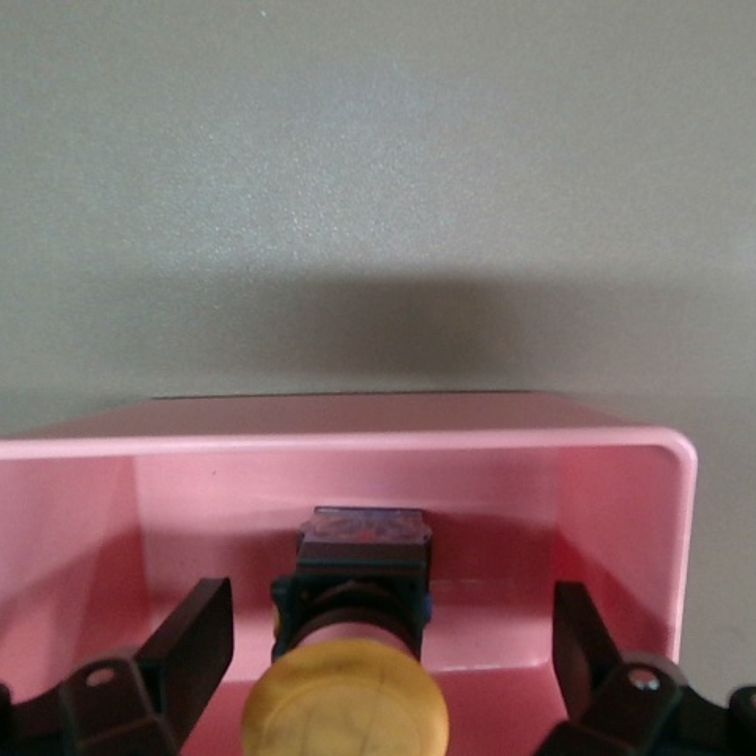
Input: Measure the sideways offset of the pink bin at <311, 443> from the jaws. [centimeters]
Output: 1.4 centimeters left
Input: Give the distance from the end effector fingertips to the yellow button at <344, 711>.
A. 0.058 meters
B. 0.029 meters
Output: A. 0.058 meters
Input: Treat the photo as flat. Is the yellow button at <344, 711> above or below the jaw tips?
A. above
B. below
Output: B. below
